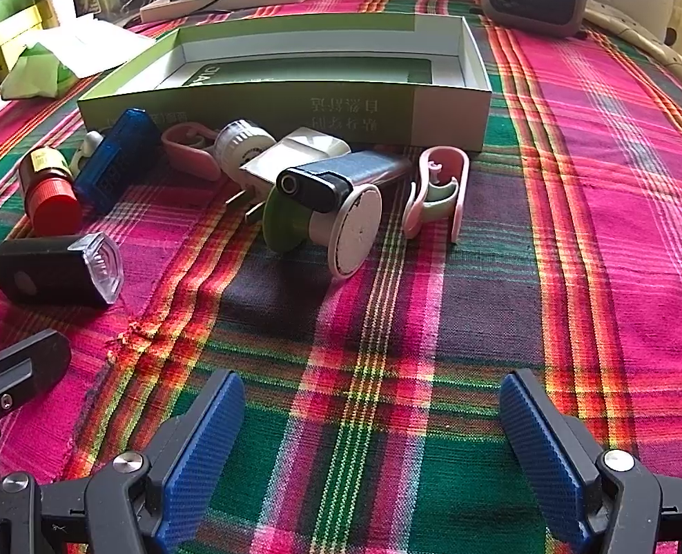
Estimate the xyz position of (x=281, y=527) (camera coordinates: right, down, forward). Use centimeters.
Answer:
(-1.6, 6.6, 9.8)

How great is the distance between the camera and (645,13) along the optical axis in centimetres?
42.3

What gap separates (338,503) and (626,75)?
0.418m

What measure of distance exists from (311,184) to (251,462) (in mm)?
85

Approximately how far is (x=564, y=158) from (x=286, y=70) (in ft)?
0.677

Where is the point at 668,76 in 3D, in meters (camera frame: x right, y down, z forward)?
(0.351, -0.217, 0.319)

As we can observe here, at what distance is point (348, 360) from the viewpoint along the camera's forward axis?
0.432ft

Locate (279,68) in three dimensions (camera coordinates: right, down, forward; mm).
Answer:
(-49, -157, 293)

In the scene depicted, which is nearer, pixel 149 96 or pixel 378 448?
pixel 378 448

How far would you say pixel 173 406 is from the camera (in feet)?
0.404

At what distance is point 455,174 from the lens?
0.574 feet

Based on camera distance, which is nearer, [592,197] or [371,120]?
[592,197]

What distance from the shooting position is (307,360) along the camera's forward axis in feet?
0.435

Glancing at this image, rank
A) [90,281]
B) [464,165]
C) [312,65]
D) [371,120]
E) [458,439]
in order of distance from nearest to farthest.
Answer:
[458,439] < [90,281] < [464,165] < [371,120] < [312,65]

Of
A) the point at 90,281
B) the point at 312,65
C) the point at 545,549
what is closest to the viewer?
the point at 545,549

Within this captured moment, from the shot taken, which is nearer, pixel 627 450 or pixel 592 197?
pixel 627 450

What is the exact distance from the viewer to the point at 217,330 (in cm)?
14.2

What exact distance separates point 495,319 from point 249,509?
0.322 ft

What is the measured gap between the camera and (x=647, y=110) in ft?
0.825

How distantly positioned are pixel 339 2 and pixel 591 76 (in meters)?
0.336

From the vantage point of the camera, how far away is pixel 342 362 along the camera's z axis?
0.431 ft

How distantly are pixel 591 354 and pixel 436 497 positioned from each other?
7.2 cm

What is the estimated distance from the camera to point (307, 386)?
0.127 metres
